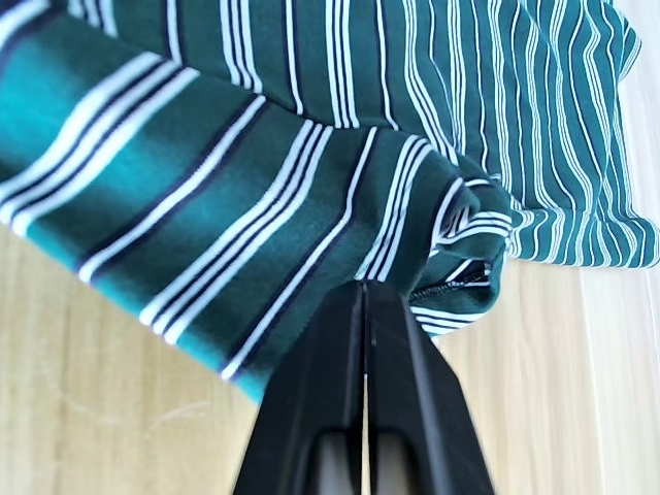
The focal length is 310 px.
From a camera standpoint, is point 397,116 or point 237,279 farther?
point 397,116

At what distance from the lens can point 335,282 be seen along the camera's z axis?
11.1cm

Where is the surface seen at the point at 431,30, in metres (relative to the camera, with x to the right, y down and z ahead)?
(0.051, -0.129, 0.172)

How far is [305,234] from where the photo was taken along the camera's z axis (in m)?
0.110

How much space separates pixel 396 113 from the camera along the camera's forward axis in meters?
0.145

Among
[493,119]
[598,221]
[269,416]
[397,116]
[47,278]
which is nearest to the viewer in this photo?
[269,416]

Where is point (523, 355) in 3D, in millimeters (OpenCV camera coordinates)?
(110, 54, 187)

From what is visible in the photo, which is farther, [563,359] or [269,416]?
[563,359]

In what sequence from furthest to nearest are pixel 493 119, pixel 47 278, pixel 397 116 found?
1. pixel 493 119
2. pixel 397 116
3. pixel 47 278

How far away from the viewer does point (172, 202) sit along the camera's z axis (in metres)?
0.096

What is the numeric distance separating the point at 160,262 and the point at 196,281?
0.011m

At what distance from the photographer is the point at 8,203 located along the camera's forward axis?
8.1 cm

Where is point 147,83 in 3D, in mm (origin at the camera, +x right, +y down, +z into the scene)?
(-59, -56, 96)

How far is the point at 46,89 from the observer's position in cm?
8.4

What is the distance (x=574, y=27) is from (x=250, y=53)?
0.310m

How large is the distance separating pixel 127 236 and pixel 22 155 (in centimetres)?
3.3

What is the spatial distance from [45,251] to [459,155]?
17.2 cm

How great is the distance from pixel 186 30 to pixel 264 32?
1.10 inches

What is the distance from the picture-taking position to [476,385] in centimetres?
16.2

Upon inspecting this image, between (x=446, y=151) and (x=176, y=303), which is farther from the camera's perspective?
(x=446, y=151)

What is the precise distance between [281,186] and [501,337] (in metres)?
0.149

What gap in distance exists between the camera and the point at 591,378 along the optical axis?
227 mm

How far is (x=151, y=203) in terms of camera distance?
9.3cm
